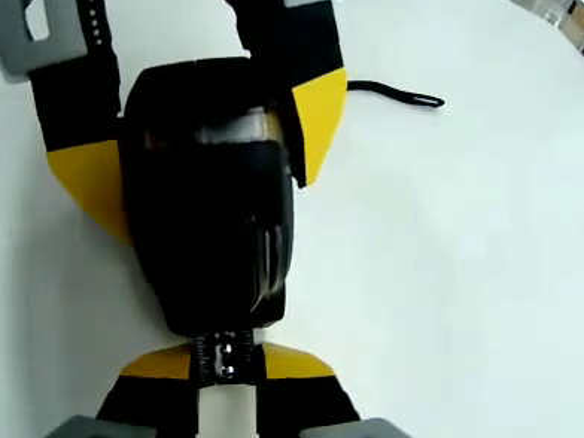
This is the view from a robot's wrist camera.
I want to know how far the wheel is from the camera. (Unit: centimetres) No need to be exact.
I can't see the wheel here.

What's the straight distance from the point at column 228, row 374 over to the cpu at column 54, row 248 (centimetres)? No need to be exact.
This photo doesn't show any cpu.

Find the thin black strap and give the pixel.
column 395, row 94

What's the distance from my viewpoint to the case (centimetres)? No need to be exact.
7 cm

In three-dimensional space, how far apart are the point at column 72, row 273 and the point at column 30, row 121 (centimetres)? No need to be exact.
12 cm

